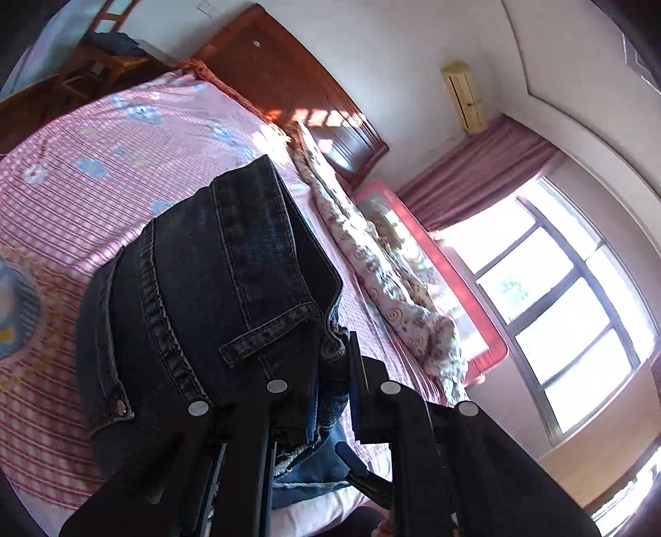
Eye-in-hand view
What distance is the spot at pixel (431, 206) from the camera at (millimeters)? about 2300 millimeters
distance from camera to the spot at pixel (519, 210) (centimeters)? about 180.1 centimeters
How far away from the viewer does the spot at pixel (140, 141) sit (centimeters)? about 34.0 centimeters
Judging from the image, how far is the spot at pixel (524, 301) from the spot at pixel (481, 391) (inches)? about 32.0 inches
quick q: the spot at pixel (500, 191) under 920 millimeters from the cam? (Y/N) N
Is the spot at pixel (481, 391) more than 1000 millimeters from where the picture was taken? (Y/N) Y
